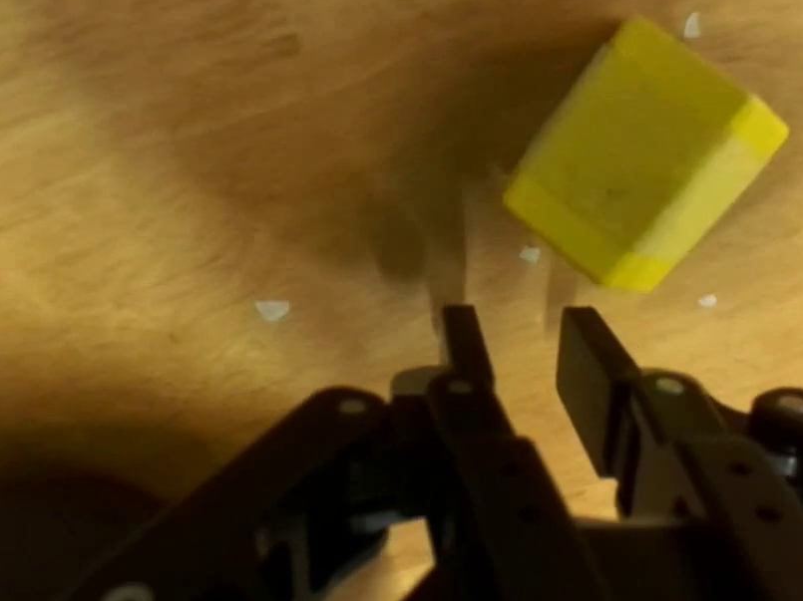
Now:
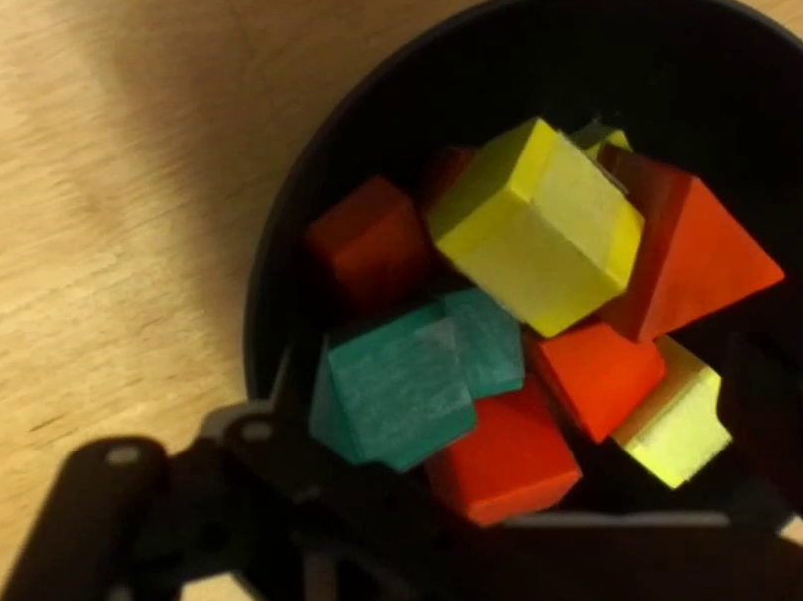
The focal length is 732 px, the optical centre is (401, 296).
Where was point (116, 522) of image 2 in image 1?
on the gripper
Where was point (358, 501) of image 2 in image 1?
on the gripper
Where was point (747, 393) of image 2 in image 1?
on the gripper
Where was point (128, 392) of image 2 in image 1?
out of view
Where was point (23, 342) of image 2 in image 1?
out of view
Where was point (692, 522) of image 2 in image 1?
on the gripper
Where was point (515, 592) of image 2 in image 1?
on the gripper
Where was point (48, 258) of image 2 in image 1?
out of view
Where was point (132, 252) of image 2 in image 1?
out of view
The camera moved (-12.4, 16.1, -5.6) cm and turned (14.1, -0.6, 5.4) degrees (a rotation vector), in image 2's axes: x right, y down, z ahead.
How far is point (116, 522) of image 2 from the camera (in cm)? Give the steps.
Match in image 1: it moves with the camera, so can't triangulate
Depth by eye ≈ 9.2 cm
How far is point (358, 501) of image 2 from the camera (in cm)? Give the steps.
Match in image 1: it moves with the camera, so can't triangulate
Depth by eye ≈ 9.0 cm
